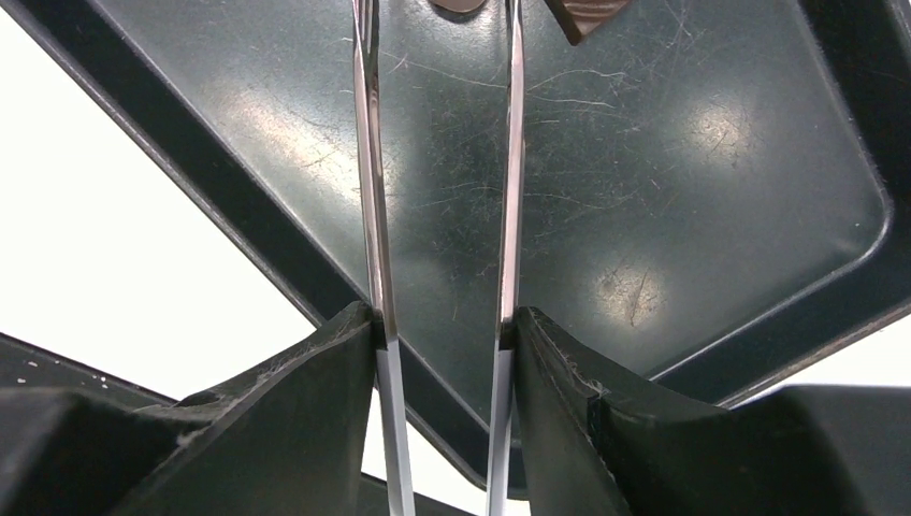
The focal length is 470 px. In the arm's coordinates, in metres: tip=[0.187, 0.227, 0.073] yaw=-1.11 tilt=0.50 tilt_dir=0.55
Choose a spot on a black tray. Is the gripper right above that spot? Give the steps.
Black tray: pixel (716, 258)
Going straight down, the gripper lands at: (452, 244)
Error right in the image ~ 0.119 m
Error up in the image ~ -0.005 m
Image right, in the arm's axes = (cos(yaw), sin(yaw)) = (cos(-1.11), sin(-1.11)) = (0.445, -0.896)
Image up, in the arm's axes = (-sin(yaw), cos(yaw)) = (0.896, 0.445)
Move = error right * image right + error up * image up = 0.119 * (0.445, -0.896) + (-0.005) * (0.896, 0.445) = (0.048, -0.109) m
Goal = tip + move = (0.187, 0.227) + (0.048, -0.109) = (0.235, 0.118) m
Distance to move = sqrt(0.048**2 + (-0.109)**2) = 0.119 m
Lined up (within 0.02 m)? 0.119 >= 0.02, so no
